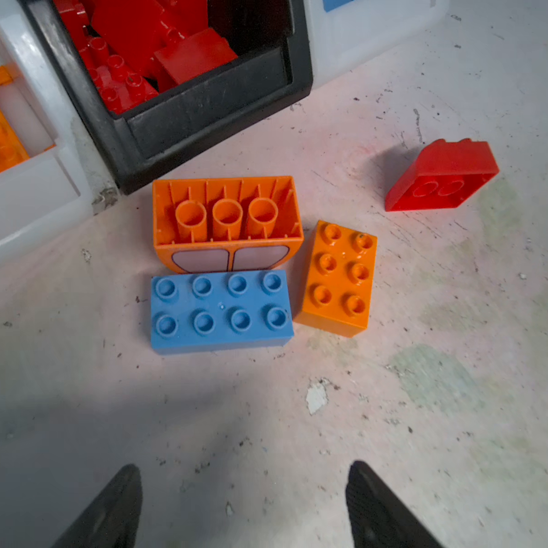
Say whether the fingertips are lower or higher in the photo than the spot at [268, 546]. higher
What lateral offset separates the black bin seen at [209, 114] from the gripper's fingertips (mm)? 17 left
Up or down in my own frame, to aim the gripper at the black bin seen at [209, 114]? up
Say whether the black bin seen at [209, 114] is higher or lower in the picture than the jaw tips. higher
